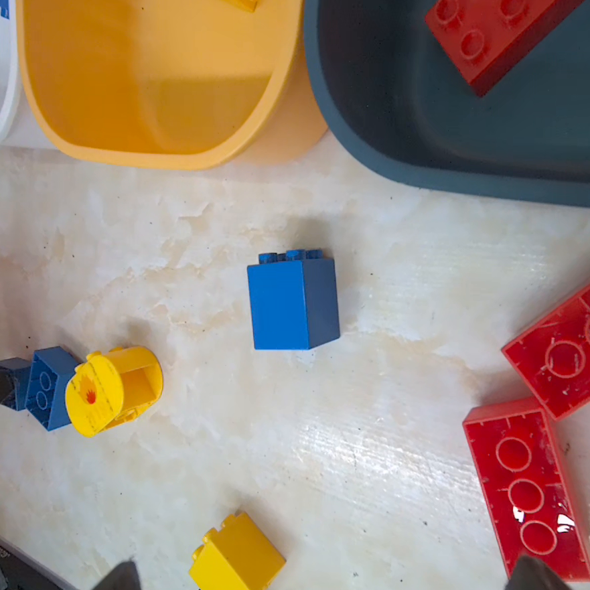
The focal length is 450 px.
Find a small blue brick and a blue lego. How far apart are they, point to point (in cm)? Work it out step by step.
Small blue brick: at (54, 365), depth: about 32.2 cm
Blue lego: at (290, 278), depth: about 20.3 cm
Difference in the image plane: about 18.5 cm
Depth difference = 32.2 - 20.3 = 11.9 cm
Total distance = sqrt(difference in the image plane^2 + depth difference^2) = sqrt(18.5^2 + 11.9^2) = 22.0 cm
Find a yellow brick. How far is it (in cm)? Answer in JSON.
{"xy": [237, 560], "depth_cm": 25.3}
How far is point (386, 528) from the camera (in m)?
0.233
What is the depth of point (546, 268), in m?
0.183
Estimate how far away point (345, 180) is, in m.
0.218
